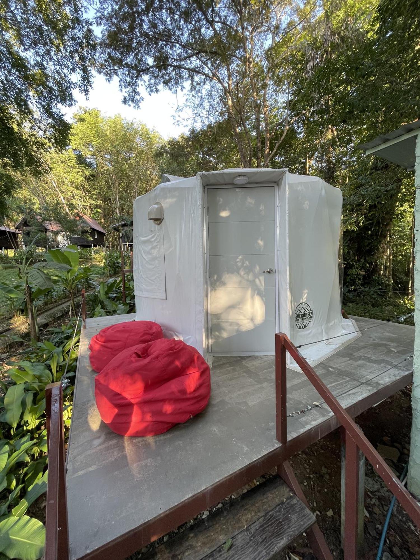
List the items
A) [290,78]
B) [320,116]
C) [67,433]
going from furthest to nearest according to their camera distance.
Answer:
1. [290,78]
2. [320,116]
3. [67,433]

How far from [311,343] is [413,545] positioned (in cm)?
207

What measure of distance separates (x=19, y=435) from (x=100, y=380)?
1.64m

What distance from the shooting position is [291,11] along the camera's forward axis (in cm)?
632

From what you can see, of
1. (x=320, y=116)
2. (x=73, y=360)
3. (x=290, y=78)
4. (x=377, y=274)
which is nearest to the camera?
(x=73, y=360)

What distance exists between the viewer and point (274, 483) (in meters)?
1.88

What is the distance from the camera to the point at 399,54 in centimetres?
393

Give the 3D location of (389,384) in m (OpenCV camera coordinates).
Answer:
(2.03, 1.18, 2.63)

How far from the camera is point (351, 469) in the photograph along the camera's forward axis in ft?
5.04

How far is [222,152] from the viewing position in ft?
33.2

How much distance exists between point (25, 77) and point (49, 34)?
1334mm

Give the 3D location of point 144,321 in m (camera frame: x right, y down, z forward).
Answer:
(-1.04, 0.65, 3.68)

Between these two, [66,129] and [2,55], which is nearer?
[2,55]

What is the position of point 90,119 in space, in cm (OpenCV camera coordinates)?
(-1044, -1402, 2047)

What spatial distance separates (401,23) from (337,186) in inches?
168

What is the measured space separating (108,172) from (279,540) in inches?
965

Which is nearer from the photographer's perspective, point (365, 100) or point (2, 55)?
point (365, 100)

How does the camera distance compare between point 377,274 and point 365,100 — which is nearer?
point 365,100

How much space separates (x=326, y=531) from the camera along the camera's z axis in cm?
215

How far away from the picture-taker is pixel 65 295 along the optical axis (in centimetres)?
865

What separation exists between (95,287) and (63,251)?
3.64m

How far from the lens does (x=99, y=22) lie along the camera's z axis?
6609 mm

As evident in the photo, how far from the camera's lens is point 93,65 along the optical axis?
729 centimetres
